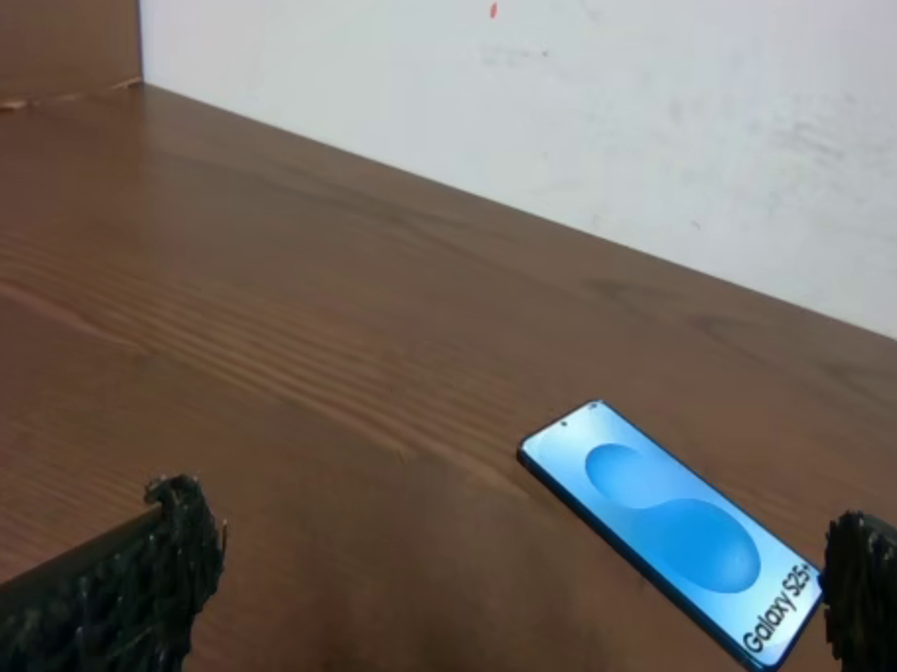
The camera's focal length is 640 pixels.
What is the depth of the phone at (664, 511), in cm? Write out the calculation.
Real span ≈ 15.3 cm
Endpoints: (562, 418), (798, 634)
Apparent span = √((798 − 562)² + (634 − 418)²) = 320 px
Depth = focal length × real span ÷ apparent span = 640 × 15.3 ÷ 320 = 30.6 cm
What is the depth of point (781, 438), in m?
0.42
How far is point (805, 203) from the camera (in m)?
0.56
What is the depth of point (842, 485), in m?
0.39
